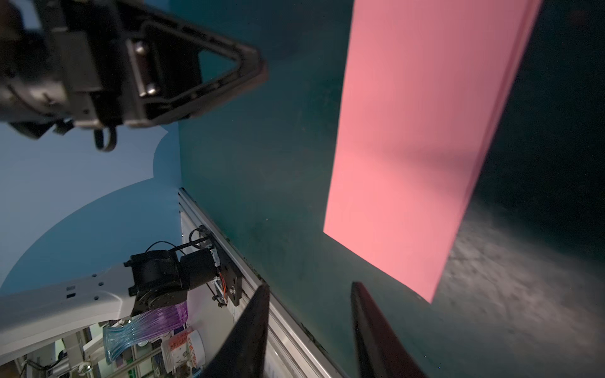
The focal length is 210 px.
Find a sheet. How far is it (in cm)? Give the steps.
Pixel: (409, 147)
Edges: (341, 100), (487, 152)
Size in the image = √((487 − 341)² + (152 − 100)²) = 155 px
Physical size ≈ 10.3 cm
Distance = focal length × physical size ÷ size in the image = 210 × 10.3 ÷ 155 = 14.0 cm
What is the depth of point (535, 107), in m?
0.10
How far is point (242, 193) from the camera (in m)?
0.34
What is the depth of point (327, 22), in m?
0.18
